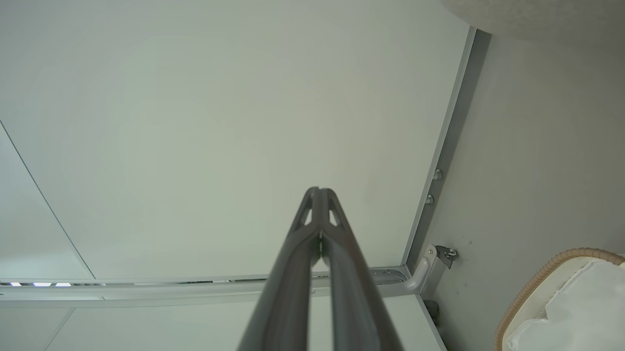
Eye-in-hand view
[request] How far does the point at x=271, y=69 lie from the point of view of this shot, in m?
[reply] 0.569 m
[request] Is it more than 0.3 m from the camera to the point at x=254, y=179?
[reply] yes
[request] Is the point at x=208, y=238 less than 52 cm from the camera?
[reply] no
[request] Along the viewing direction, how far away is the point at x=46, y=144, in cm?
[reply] 57.7 cm
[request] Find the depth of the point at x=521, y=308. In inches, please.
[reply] 14.3 in
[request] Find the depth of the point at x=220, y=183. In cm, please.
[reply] 69.3 cm
